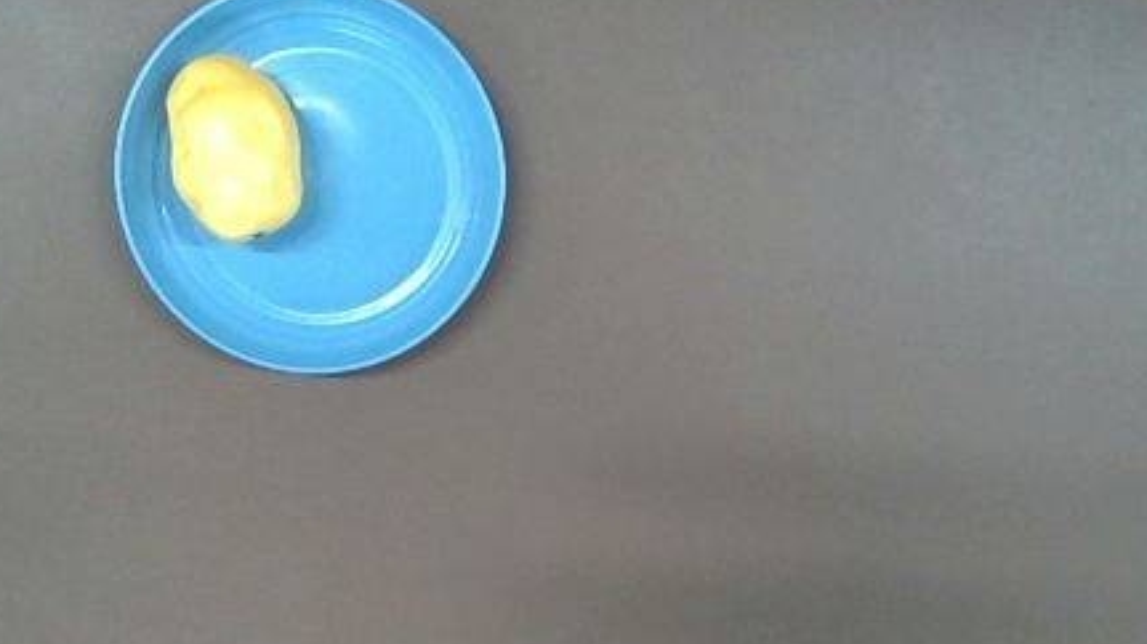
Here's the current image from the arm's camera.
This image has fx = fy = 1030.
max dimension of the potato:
9.2 cm
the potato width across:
6.3 cm
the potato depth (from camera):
49.6 cm
